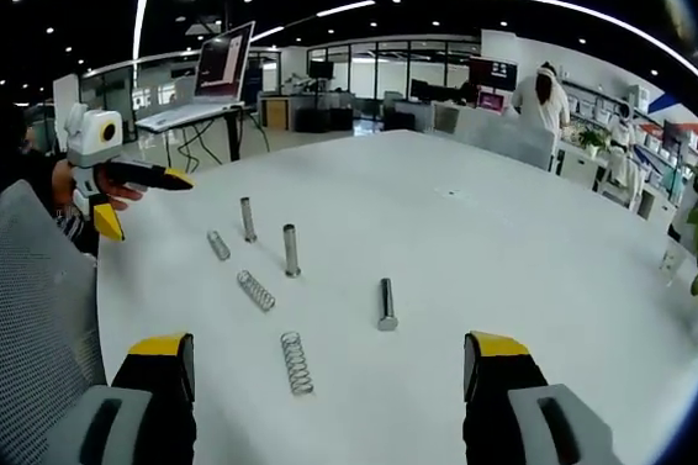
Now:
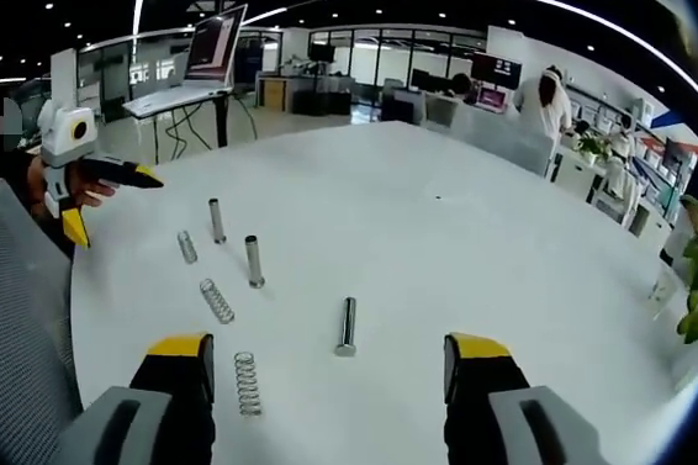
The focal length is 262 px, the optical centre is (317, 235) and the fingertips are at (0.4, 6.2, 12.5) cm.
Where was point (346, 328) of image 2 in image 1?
[386, 305]
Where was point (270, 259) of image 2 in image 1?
[303, 252]
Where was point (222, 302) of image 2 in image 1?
[262, 291]
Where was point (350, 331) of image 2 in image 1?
[390, 306]
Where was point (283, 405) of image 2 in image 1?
[329, 384]
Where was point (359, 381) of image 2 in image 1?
[401, 355]
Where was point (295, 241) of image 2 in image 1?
[324, 235]
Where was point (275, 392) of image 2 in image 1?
[321, 372]
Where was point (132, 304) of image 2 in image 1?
[167, 298]
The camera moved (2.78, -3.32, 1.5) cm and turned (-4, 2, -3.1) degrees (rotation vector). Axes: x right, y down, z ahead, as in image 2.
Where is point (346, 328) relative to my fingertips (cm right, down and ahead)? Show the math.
Same point in image 1: (386, 305)
Lens distortion: small
With the camera's turn undone = (386, 305) rotated by (4, -2, 3.1) degrees = (372, 289)
Shift in y = 289 - 328 = -39 px
Pixels from centre = 289 - 235 = 54 px
Depth = (focal length * move down - pixels from centre * move ahead) / shift = (262 * (-3.32) - 54 * 1.5) / (-39) = (-869.84 - 81) / (-39) = -950.84 / (-39) = 24.4 cm
Right of the camera: about 2.8 cm
Down from the camera: about 9.1 cm
From the fingertips = (right, down, depth) - fingertips = (2.8, 9.1, 24.4) - (0.4, 6.2, 12.5) = (2.4, 2.9, 11.9) cm
Between the fingers? no
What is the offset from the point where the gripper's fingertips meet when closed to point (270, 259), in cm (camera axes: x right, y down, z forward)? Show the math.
Same point in image 1: (303, 252)
Lens distortion: small
With the camera's turn undone = (303, 252) rotated by (4, -2, 3.1) degrees = (293, 233)
Shift in y = 233 - 259 = -26 px
Pixels from centre = 233 - 235 = -2 px
Depth = (focal length * move down - pixels from centre * move ahead) / shift = (262 * (-3.32) - (-2) * 1.5) / (-26) = (-869.84 - (-3)) / (-26) = -866.84 / (-26) = 33.3 cm
Right of the camera = (x - centre x) * depth / focal length = (270 - 317) * 33.3 / 262 = -6.0 cm
Down from the camera = (y - centre y) * depth / focal length = (259 - 235) * 33.3 / 262 = 3.1 cm
From the fingertips = (right, down, depth) - fingertips = (-6.0, 3.1, 33.3) - (0.4, 6.2, 12.5) = (-6.4, -3.1, 20.8) cm
Between the fingers? no
